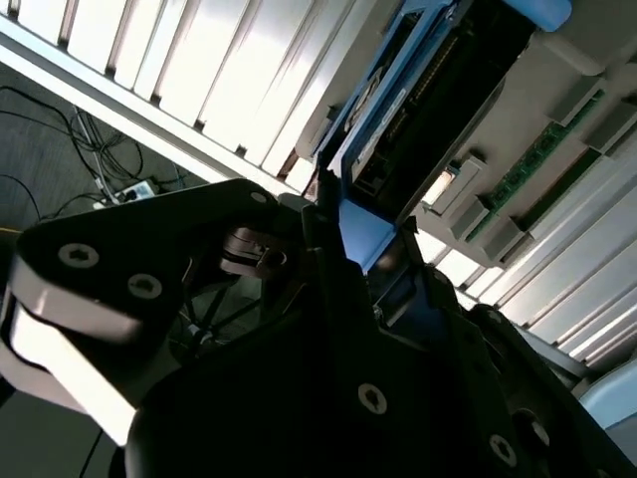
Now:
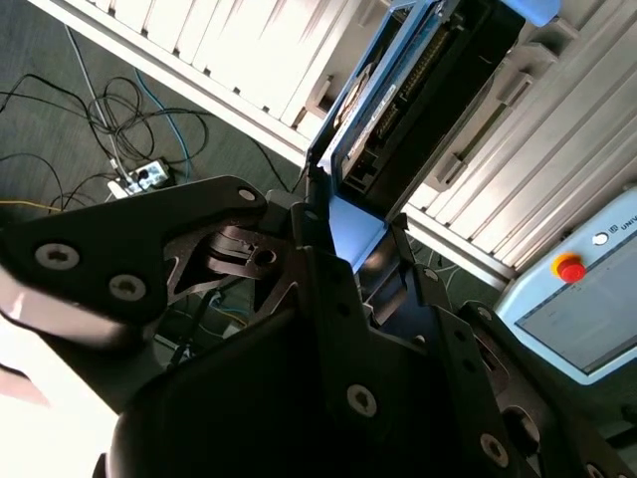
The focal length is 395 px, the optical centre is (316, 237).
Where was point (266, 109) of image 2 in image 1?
[241, 150]
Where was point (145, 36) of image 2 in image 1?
[67, 51]
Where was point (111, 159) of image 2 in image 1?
[97, 179]
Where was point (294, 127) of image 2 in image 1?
[281, 178]
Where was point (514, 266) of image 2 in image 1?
[582, 358]
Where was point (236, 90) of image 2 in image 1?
[198, 126]
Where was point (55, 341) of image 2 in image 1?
on the gripper
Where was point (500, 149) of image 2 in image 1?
[575, 210]
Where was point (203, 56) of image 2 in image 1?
[149, 79]
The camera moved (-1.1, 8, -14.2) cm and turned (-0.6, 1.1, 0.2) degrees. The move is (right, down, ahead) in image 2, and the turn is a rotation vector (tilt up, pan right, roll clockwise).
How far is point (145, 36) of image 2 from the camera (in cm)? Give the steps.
Match in image 1: (67, 51)
Lens distortion: small
Without the rotation = (67, 51) rotated by (0.6, -1.1, -0.2) degrees = (54, 44)
Disparity in x = 54 - 145 = -91 px
Pixels from centre = 54 - 316 = -262 px
Depth = (focal length * move right - pixels from centre * move ahead) / disparity = (395 * (-1.1) - (-262) * (-14.2)) / (-91) = (-434.5 - 3720.4) / (-91) = -4154.9 / (-91) = 45.7 cm
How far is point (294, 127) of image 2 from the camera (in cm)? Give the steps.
Match in image 1: (281, 178)
Lens distortion: small
Without the rotation = (281, 178) rotated by (0.6, -1.1, -0.2) degrees = (273, 174)
Disparity in y = 174 - 127 = 47 px
Pixels from centre = 174 - 237 = -63 px
Depth = (focal length * move down - pixels from centre * move ahead) / disparity = (395 * 8 - (-63) * (-14.2)) / 47 = (3160 - 894.6) / 47 = 2265.4 / 47 = 48.2 cm
